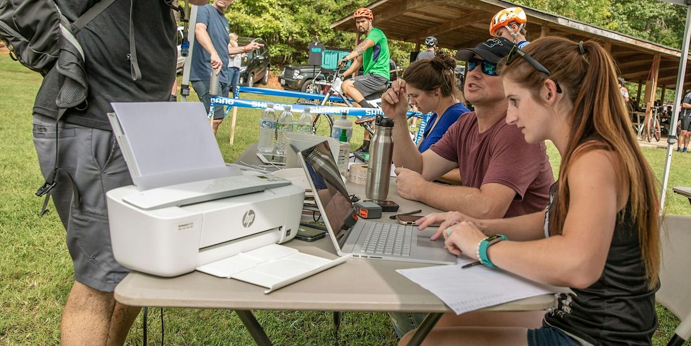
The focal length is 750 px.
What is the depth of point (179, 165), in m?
1.68
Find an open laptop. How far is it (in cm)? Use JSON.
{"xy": [362, 228], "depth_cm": 186.9}
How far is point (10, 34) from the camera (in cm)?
180.5
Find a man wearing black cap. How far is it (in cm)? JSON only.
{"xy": [473, 153], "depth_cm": 242.0}
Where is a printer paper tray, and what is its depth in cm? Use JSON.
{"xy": [270, 266], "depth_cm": 154.0}
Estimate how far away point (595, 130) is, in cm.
165.1
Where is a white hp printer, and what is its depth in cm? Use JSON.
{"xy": [199, 202], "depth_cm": 152.0}
